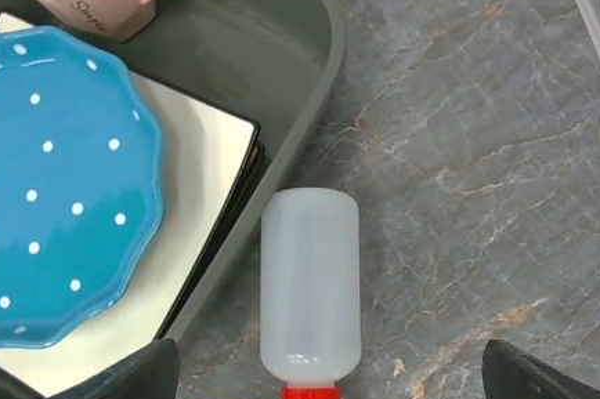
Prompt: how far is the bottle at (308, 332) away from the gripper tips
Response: around 5.9 inches

